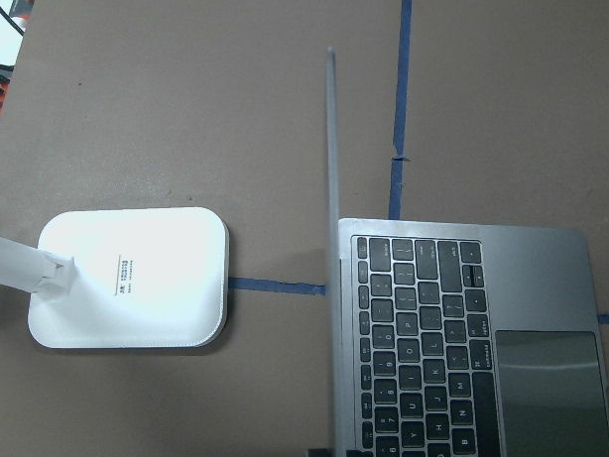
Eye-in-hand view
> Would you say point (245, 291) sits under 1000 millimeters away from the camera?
Yes.
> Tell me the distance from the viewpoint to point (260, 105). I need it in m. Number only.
0.445
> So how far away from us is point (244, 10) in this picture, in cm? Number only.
47.7
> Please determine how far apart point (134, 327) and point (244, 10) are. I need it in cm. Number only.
33.2
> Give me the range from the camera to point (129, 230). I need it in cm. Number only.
40.3
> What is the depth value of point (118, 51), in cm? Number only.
47.9
